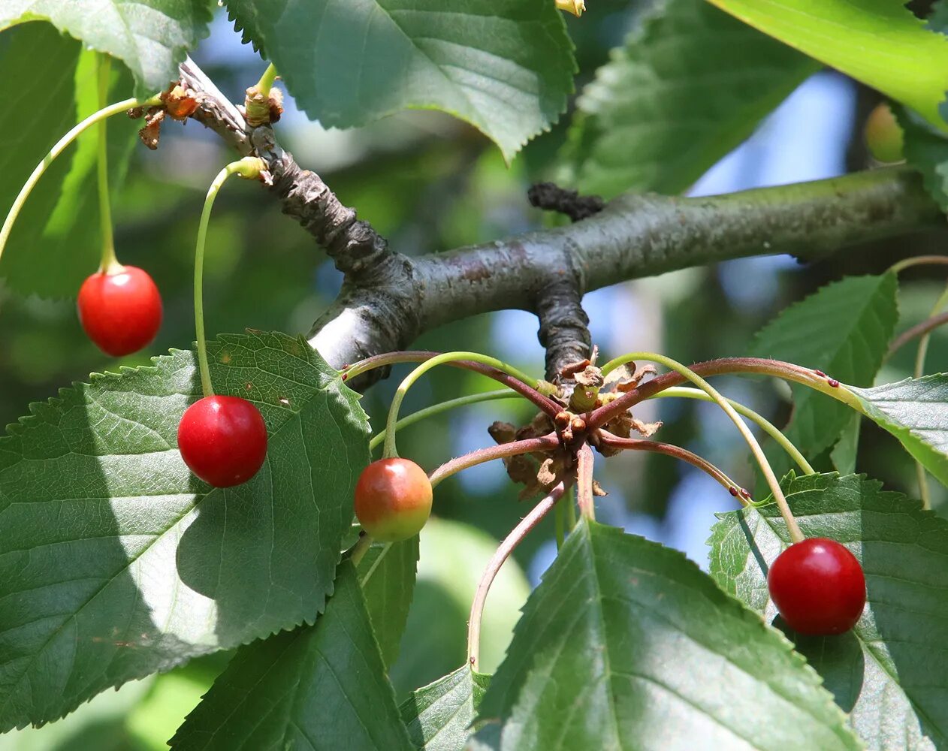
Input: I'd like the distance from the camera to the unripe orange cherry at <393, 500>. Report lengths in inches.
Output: Approximately 9.3in
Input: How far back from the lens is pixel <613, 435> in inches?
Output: Approximately 10.9in
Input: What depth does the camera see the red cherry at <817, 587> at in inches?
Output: Approximately 9.0in
